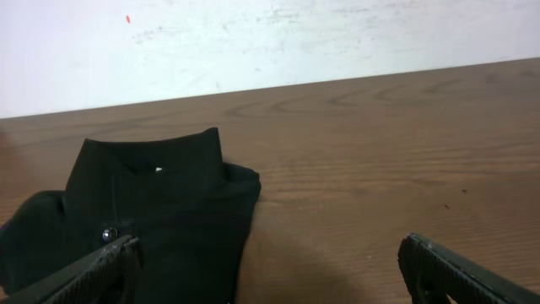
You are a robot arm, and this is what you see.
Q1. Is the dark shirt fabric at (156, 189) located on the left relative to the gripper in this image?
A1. Yes.

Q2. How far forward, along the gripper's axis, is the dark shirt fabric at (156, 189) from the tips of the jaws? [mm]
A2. 154

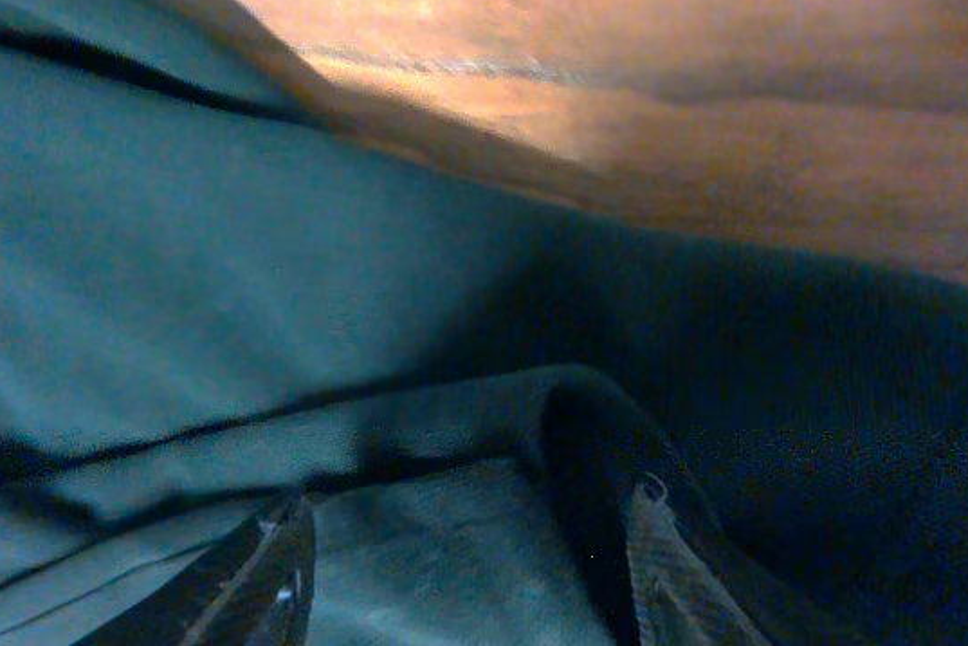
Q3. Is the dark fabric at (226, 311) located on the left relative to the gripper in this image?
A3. Yes.

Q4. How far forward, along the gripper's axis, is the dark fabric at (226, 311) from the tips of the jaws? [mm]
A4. 58

